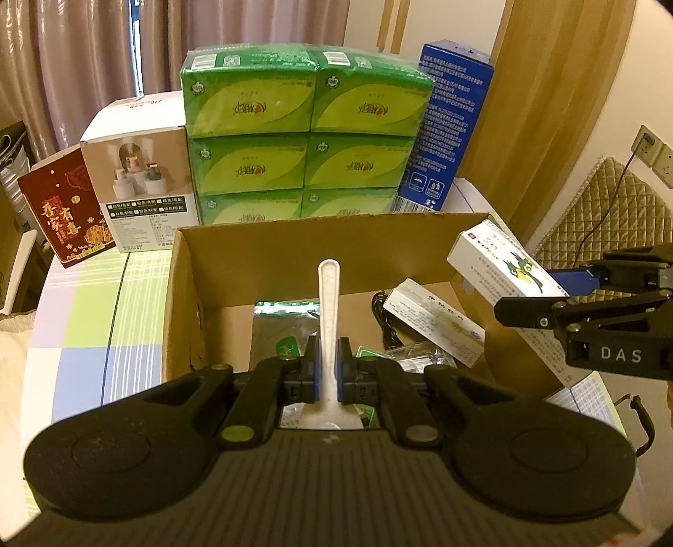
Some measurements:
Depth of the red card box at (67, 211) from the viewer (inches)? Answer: 11.0in
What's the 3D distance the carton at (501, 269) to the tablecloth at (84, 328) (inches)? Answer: 16.7in
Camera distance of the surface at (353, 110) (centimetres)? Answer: 30.1cm
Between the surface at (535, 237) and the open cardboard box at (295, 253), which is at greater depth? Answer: the surface at (535, 237)
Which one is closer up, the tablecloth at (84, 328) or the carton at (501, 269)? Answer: the carton
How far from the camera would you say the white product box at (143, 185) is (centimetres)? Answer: 30.2cm
